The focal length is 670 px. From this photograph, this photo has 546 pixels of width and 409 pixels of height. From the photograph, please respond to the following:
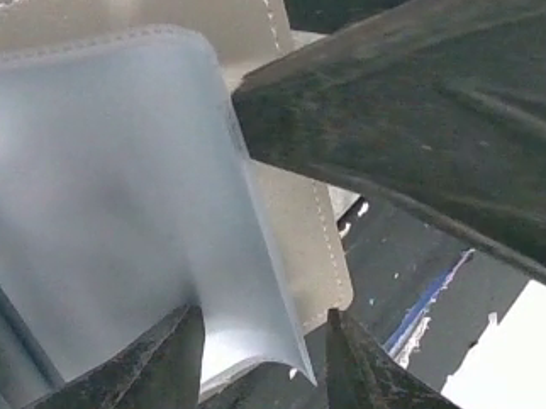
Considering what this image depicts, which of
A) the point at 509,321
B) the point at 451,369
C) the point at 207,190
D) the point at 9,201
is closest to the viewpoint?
the point at 9,201

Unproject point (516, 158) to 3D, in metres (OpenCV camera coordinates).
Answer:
(0.035, -0.006, 0.094)

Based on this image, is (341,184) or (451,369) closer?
(341,184)

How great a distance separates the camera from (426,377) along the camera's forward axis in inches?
10.62

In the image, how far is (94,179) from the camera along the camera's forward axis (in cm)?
13.3

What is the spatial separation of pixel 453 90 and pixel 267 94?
0.091ft

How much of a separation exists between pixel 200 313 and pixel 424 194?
0.069 metres

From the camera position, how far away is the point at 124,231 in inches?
5.52

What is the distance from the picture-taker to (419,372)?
0.263m

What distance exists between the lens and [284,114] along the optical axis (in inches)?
4.01

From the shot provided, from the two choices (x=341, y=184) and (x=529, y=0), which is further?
(x=341, y=184)

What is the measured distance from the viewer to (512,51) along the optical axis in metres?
0.081

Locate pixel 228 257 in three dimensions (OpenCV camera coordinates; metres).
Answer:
(-0.010, 0.012, 0.154)

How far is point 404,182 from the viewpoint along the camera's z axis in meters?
0.105

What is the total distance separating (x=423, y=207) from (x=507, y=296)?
23.2 centimetres

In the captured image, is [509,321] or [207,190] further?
[509,321]

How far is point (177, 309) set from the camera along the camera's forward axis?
148 mm

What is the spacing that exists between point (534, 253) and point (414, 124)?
2.8cm

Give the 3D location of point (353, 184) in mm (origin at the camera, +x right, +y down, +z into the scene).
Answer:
(13, -3, 108)

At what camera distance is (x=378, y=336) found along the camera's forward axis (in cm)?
24.5

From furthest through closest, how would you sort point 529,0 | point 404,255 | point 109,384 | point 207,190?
point 404,255 > point 207,190 > point 109,384 > point 529,0

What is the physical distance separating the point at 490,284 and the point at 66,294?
0.711 ft
